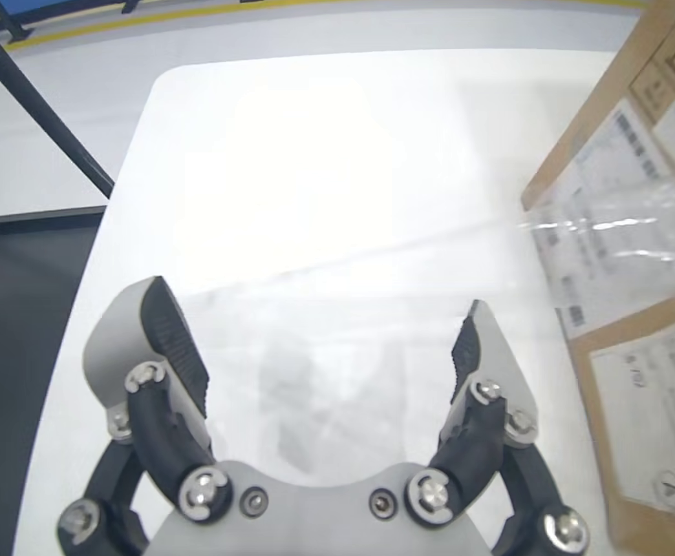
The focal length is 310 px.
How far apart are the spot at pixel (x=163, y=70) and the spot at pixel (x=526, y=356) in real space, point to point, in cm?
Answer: About 177.5 cm.
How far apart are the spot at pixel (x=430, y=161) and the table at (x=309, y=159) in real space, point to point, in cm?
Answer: About 10.3 cm.
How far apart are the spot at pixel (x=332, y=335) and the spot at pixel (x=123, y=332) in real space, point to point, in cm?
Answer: About 13.7 cm.
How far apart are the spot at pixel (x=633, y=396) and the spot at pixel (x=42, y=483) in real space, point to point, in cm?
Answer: About 32.3 cm.
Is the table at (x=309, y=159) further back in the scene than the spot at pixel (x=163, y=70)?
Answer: nope
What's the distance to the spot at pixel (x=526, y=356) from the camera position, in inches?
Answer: Roughly 7.7 in.
